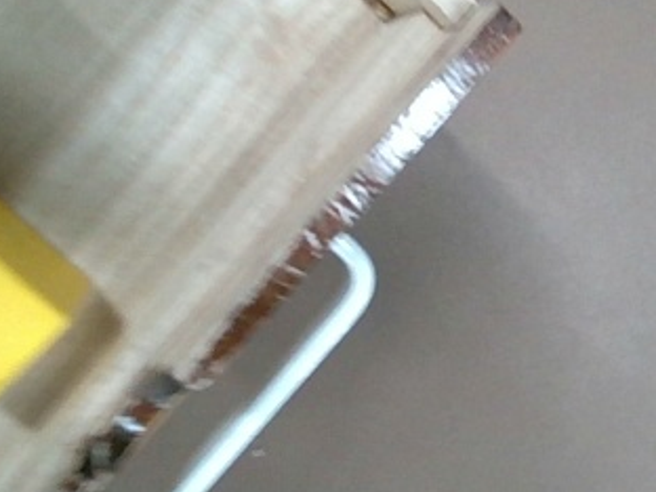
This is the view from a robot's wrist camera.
Tell me whether pixel (528, 234) is closer to the camera than pixel (371, 13). (yes/no)
no
Which is at a greater distance from the camera, pixel (377, 400) or pixel (53, 70)?
pixel (377, 400)
Using depth, how far is pixel (625, 234) from pixel (398, 484) in cm? Just the number.
19.1
What distance separates pixel (398, 484) from the camera in cm? Just the number.
45.9
